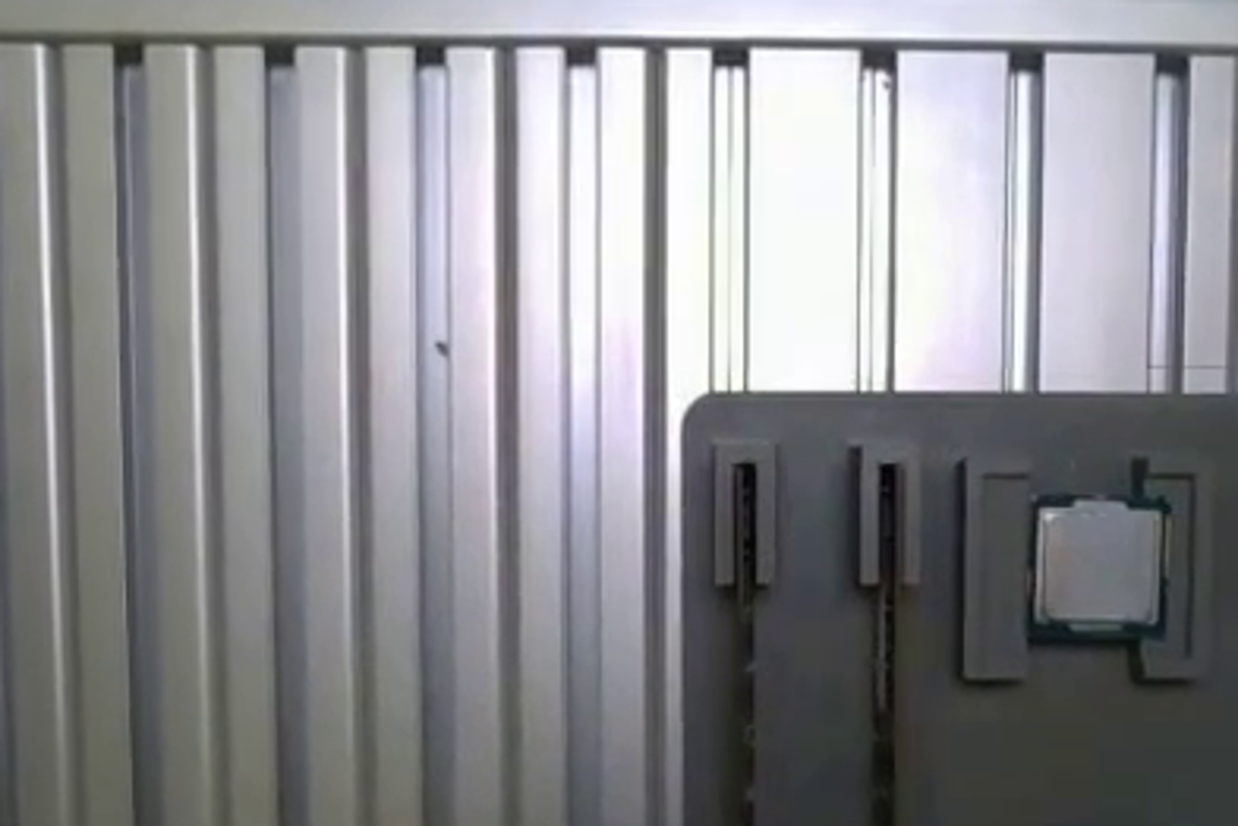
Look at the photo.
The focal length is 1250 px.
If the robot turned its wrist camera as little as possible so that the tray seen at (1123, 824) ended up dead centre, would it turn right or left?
Right
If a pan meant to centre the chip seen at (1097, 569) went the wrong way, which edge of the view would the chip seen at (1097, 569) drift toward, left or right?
Right
